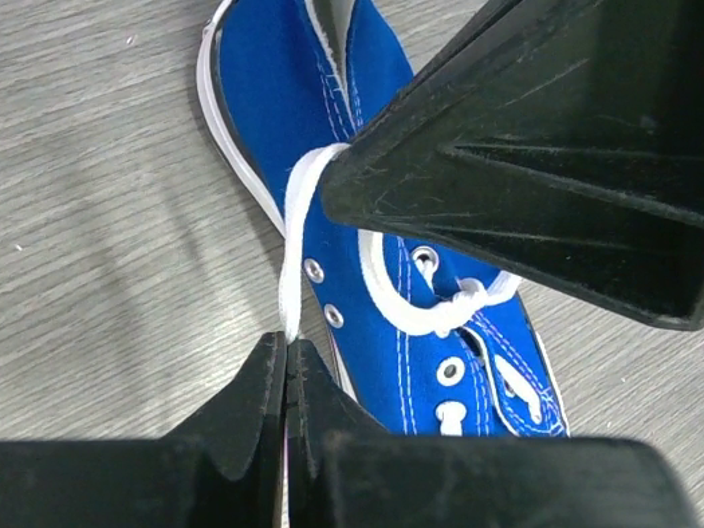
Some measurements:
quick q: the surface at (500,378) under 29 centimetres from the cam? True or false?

True

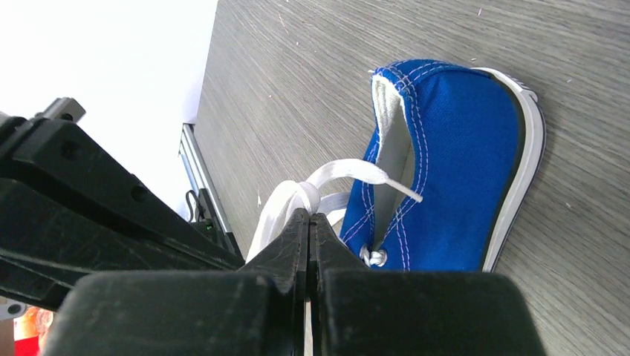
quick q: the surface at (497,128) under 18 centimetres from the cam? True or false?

True

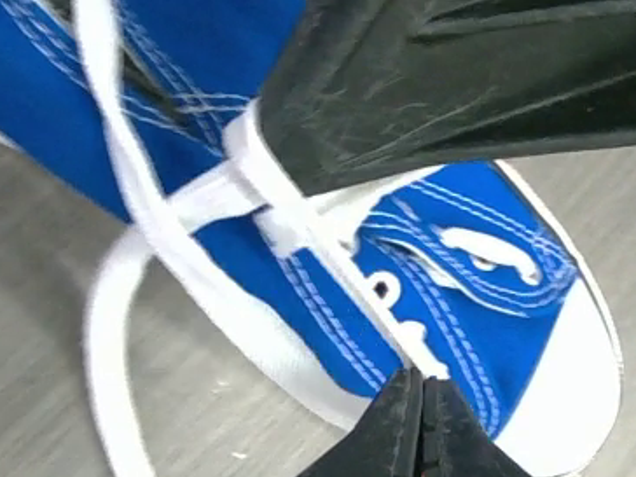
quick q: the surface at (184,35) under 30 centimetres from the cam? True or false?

True

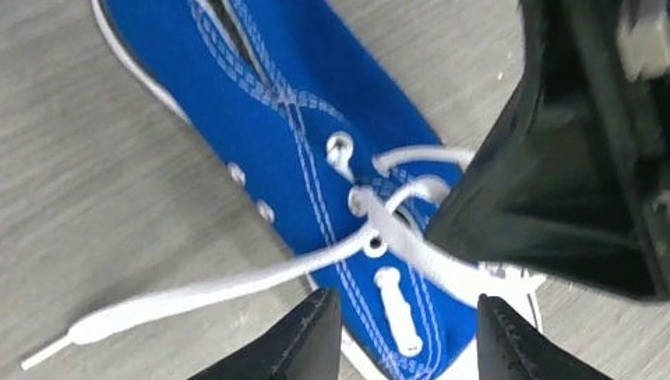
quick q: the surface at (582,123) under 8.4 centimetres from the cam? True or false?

False

